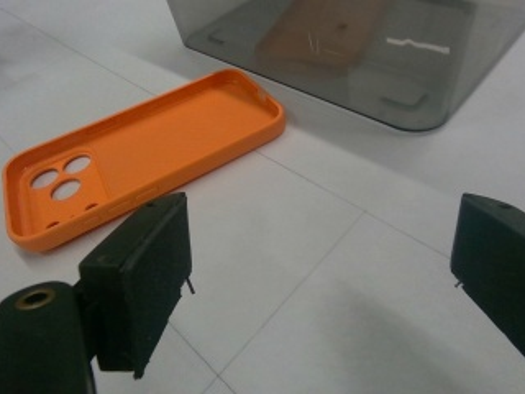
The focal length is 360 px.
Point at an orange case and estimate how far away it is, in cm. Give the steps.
Location: (161, 143)
Edge pixels: (5, 216), (263, 90)
Apparent size = sqrt((263 - 5)^2 + (216 - 90)^2) = 287 px
Physical size: about 15.5 cm
Distance from the camera = focal length * physical size / apparent size = 360 * 15.5 / 287 = 19.4 cm
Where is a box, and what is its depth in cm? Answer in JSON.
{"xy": [394, 58], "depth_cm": 17.1}
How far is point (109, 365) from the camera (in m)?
0.067
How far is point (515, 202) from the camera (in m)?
0.159
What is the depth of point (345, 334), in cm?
13.2
